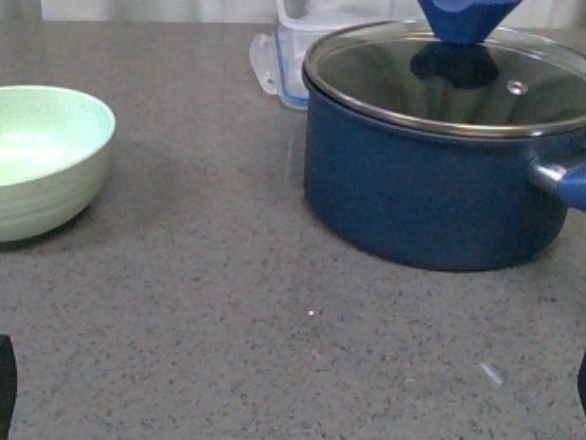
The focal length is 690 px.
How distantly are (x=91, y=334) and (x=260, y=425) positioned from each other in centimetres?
9.6

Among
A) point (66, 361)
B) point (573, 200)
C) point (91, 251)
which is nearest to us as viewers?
point (66, 361)

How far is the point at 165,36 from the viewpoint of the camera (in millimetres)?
700

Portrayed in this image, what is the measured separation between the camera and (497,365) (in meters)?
0.324

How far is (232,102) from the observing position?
56.7 cm

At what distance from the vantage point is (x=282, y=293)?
359 millimetres

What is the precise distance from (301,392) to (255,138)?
0.253 m

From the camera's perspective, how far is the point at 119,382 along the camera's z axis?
29.9 centimetres

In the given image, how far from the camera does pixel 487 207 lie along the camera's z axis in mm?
355

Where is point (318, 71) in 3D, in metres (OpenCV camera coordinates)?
(0.014, -0.083, 0.383)

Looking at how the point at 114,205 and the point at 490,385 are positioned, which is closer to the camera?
the point at 490,385

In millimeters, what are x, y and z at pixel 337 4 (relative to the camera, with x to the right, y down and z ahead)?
(47, -234, 741)

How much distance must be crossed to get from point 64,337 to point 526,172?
0.237m

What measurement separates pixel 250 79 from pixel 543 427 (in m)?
0.403

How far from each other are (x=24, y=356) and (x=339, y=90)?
0.671 feet

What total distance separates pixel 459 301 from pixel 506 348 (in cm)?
3.6

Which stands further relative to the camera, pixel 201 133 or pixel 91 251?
pixel 201 133

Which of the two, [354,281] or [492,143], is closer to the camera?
[492,143]

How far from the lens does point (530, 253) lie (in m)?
0.388

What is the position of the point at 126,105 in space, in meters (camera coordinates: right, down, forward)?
(-0.138, -0.095, 0.554)

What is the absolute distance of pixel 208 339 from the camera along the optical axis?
326 millimetres

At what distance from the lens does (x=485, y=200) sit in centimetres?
35.2

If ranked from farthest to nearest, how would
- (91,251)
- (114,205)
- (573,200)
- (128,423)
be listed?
(114,205), (91,251), (573,200), (128,423)
